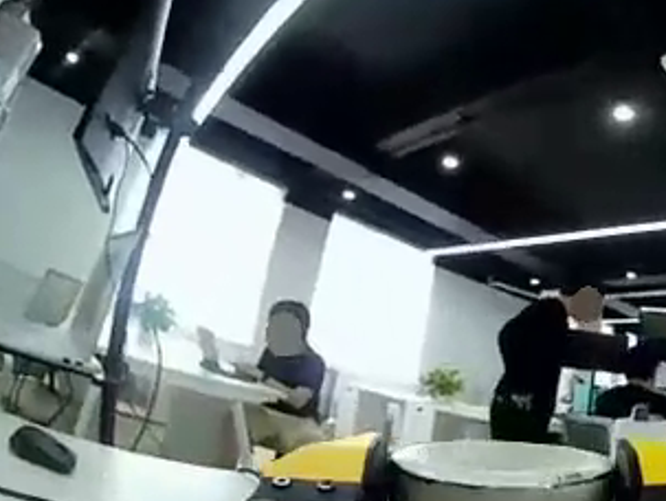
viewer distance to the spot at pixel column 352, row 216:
542.0 centimetres
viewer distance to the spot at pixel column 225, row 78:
302.3 centimetres
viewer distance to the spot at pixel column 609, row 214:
378.4 centimetres
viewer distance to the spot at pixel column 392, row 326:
534.9 centimetres
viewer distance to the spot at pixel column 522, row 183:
382.0 centimetres
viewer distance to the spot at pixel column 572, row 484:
8.2 centimetres
